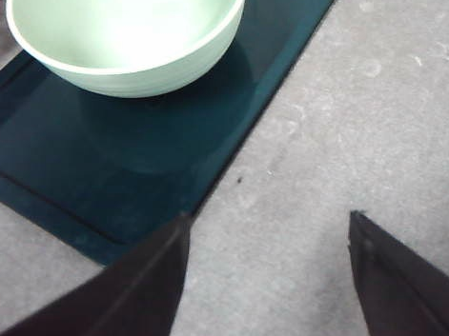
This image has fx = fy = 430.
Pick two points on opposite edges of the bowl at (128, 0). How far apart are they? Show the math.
True size: about 12.6 cm
Edges: (6, 3), (244, 3)
Size in the image = 244 - 6 = 238 px
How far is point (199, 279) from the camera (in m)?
0.218
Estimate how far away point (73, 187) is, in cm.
24.1
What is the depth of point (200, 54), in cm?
22.5
